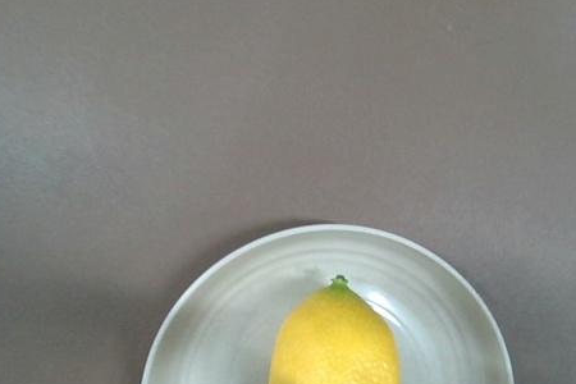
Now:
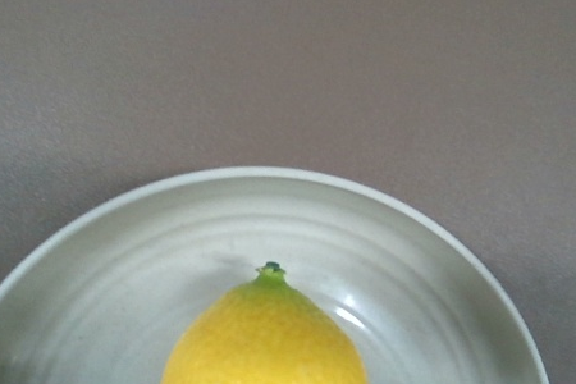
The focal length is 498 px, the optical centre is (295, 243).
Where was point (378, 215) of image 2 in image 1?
[408, 253]
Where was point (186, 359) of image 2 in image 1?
[296, 335]
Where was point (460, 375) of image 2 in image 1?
[456, 355]
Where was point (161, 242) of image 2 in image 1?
[273, 264]
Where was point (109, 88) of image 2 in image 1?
[239, 163]
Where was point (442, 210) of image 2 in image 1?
[450, 247]
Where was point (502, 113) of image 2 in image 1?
[493, 184]
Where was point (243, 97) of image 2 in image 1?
[324, 171]
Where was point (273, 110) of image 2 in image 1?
[342, 180]
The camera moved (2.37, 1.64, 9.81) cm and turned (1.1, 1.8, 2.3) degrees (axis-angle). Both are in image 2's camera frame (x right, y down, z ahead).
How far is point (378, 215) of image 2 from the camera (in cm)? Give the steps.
Same point in image 1: (408, 253)
Lens distortion: small
With the camera's turn undone = (408, 253) rotated by (-1.1, -1.8, -2.3) degrees = (392, 258)
Shift in y = 258 - 215 = 43 px
Pixels from centre = 258 - 243 = 15 px
Depth = (focal length * move down - pixels from centre * move ahead) / shift = (498 * 1.64 - 15 * 9.81) / 43 = (816.72 - 147.15) / 43 = 669.57 / 43 = 15.6 cm
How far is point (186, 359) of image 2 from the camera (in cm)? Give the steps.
Same point in image 1: (296, 335)
Lens distortion: small
With the camera's turn undone = (296, 335) rotated by (-1.1, -1.8, -2.3) degrees = (284, 345)
Shift in x = 284 - 186 = 98 px
Pixels from centre = 284 - 295 = -11 px
Depth = (focal length * move right - pixels from centre * move ahead) / shift = (498 * 2.37 - (-11) * 9.81) / 98 = (1180.26 - (-107.91)) / 98 = 1288.17 / 98 = 13.1 cm
